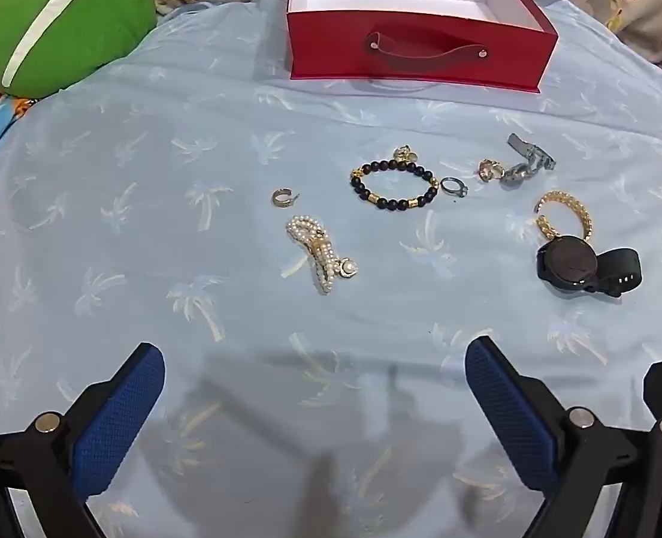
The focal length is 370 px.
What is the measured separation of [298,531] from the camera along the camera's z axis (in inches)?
6.51

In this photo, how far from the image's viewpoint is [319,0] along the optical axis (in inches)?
19.05

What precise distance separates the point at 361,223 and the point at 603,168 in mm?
288

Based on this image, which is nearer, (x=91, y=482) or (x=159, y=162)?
(x=91, y=482)

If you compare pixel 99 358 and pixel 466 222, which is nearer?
pixel 99 358

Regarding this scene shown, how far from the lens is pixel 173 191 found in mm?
299

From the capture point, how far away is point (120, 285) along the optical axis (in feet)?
0.814

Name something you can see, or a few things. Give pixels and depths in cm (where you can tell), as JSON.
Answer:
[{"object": "black watch", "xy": [585, 268], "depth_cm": 22.8}, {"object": "pearl bracelet", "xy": [321, 253]}, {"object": "green round cushion", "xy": [63, 19], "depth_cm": 38.4}, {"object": "black bead bracelet", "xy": [393, 185]}, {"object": "open red box", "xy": [417, 52], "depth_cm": 35.8}, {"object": "silver watch clasp", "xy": [525, 169], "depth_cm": 29.6}]

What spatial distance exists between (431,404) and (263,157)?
246mm

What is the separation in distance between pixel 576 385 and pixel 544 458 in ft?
0.604

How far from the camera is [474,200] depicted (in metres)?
0.288

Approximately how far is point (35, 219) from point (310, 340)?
0.304 metres

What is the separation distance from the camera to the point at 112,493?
16.8 cm

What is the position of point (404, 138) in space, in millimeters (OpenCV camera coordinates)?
(71, -122, 329)

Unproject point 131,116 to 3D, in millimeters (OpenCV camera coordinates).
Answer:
(-240, -180, 371)

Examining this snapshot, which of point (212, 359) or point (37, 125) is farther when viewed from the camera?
point (37, 125)

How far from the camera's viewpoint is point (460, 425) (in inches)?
7.68

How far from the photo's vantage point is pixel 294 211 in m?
0.283
